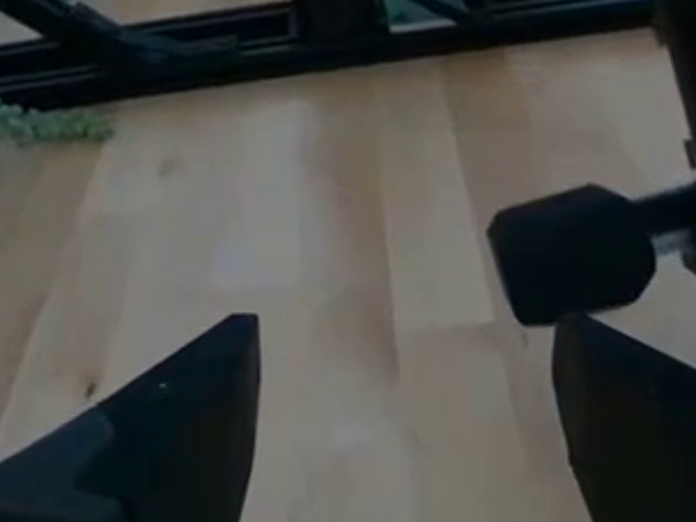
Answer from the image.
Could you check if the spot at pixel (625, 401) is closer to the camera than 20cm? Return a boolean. True
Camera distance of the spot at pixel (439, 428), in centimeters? The camera is 29.0cm from the spot at pixel (439, 428).
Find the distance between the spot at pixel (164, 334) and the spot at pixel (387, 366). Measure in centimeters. It's about 10.6cm.
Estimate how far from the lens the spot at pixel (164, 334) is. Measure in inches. The spot at pixel (164, 334) sits about 13.6in away.
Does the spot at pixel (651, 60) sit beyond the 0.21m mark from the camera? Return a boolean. True
